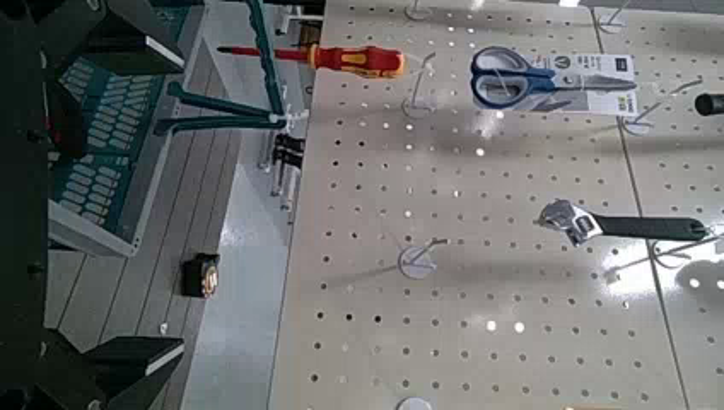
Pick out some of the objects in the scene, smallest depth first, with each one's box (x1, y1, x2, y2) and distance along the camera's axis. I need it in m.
teal plastic basket: [50, 7, 188, 232], 0.355 m
red yellow screwdriver: [217, 44, 405, 79], 0.382 m
blue scissors: [471, 46, 637, 109], 0.385 m
metal pegboard hook: [398, 239, 449, 278], 0.392 m
metal pegboard hook: [604, 224, 724, 284], 0.395 m
metal pegboard hook: [401, 51, 435, 118], 0.469 m
metal pegboard hook: [620, 79, 704, 135], 0.469 m
metal pegboard hook: [598, 0, 632, 34], 0.537 m

